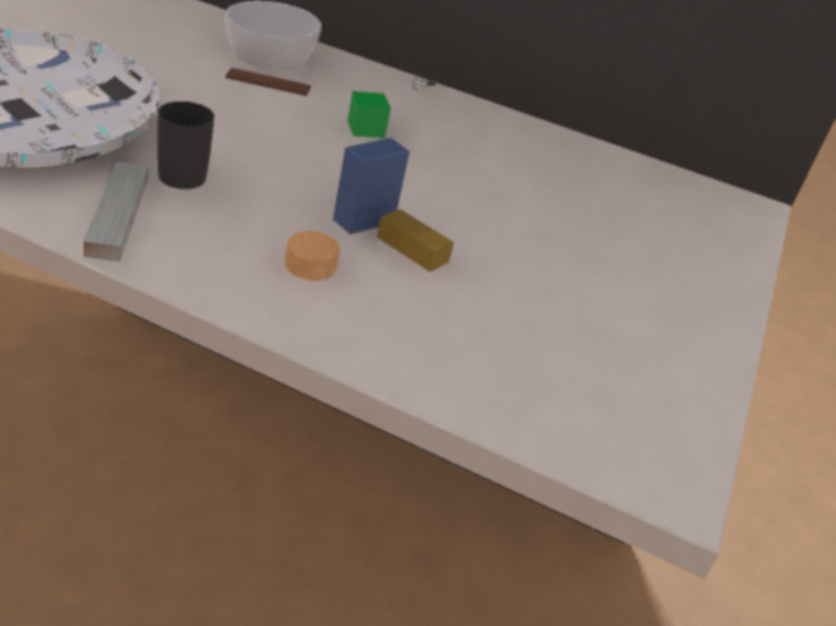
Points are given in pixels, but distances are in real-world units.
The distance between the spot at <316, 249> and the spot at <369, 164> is 9.3 cm.
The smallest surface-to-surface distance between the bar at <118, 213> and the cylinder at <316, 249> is 13.6 cm.
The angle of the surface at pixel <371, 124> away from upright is 0 deg.
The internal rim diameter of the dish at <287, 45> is 11.1 cm.
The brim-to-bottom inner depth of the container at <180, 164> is 6.2 cm.
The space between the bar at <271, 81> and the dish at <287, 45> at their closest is 2.2 cm.
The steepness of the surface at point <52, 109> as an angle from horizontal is 0 deg.
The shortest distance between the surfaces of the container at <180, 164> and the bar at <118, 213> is 0.9 cm.
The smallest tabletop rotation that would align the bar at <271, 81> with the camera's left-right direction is 7 deg.
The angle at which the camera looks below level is 36 deg.
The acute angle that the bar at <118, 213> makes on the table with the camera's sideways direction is 87 deg.
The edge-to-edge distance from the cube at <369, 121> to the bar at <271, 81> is 6.8 cm.
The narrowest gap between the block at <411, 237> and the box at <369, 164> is 0.8 cm.
